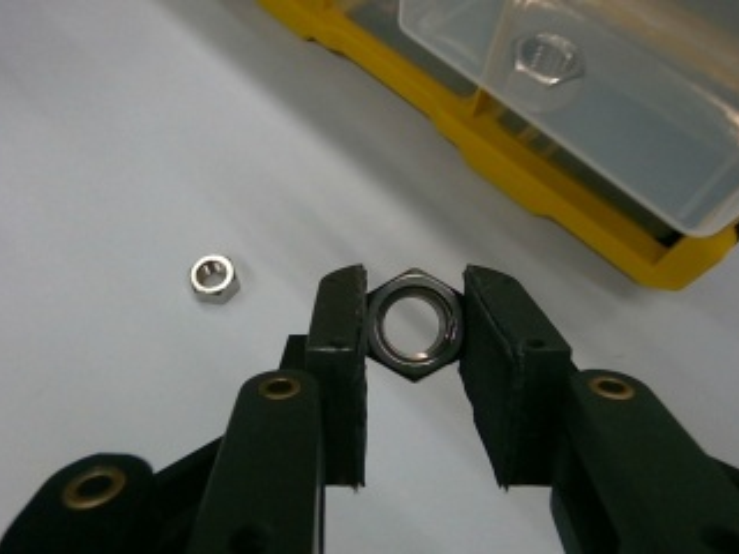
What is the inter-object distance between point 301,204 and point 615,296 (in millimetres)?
170

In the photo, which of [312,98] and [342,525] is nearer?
[342,525]

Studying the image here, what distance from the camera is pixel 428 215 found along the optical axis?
27.2cm

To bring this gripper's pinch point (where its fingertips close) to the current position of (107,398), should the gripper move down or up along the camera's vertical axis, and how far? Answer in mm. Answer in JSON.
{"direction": "down", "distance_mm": 47}

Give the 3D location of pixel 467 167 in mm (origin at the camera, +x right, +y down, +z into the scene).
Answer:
(56, -63, 289)

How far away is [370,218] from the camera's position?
0.885 ft

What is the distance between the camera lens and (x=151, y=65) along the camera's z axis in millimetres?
315

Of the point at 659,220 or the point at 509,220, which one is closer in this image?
the point at 659,220

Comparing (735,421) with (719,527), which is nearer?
(719,527)

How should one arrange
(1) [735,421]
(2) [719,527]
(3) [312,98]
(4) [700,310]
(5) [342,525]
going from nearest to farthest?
(2) [719,527], (5) [342,525], (1) [735,421], (4) [700,310], (3) [312,98]

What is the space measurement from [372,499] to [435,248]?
0.126m

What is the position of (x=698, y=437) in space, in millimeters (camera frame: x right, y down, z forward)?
(148, 72, 224)

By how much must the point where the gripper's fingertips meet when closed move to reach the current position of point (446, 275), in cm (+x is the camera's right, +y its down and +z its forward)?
(3.0, -0.7, 14.4)

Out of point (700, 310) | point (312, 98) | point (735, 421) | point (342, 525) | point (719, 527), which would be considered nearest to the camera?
point (719, 527)

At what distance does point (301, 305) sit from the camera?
0.244 metres

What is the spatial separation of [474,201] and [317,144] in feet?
0.315

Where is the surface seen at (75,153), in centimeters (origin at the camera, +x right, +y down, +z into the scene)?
(-16.5, -6.9, 28.0)

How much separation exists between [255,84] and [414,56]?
0.100m

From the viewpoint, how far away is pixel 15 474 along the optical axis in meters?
0.204

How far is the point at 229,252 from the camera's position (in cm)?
25.6

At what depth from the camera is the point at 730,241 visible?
0.207 meters

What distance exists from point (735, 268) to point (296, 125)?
256 millimetres

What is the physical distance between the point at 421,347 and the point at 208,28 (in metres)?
0.257

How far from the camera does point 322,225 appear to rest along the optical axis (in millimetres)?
266

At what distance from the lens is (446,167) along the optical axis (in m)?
0.288

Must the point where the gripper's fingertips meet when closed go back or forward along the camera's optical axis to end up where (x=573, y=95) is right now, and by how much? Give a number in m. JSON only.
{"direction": "forward", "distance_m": 0.083}

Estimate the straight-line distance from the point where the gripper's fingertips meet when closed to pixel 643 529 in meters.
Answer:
0.071
